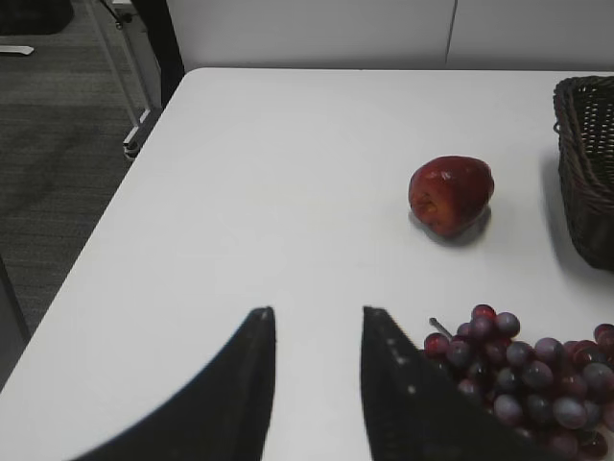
**Question:** Estimate how far from the lens the dark red apple near <451, 194> is. Tell me briefly.
**Answer:** 40.6cm, roughly.

**Question:** Along the viewing direction, how far away is point <17, 109>? Tell me briefly.
**Answer:** About 194.1cm from the camera.

**Question:** I'd like to know the distance between the dark red apple near <451, 194> and point <324, 315>. Answer in a sentence.
**Answer:** They're about 15.0cm apart.

